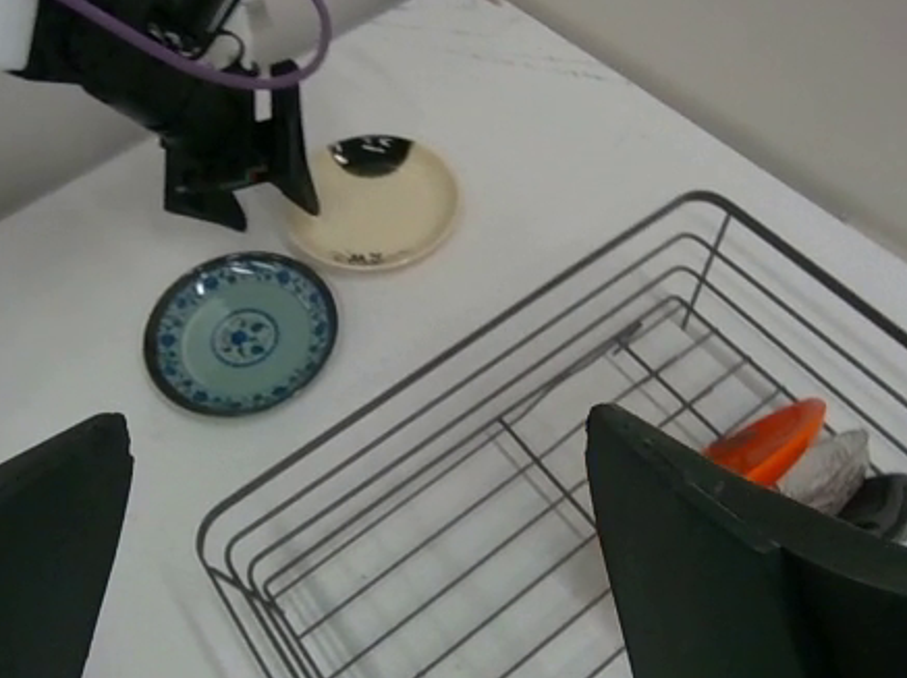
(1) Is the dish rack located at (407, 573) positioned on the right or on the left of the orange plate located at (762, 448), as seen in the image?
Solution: left
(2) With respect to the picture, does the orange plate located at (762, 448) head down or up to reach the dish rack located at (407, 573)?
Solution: down
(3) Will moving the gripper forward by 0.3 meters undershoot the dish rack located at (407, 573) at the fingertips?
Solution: no
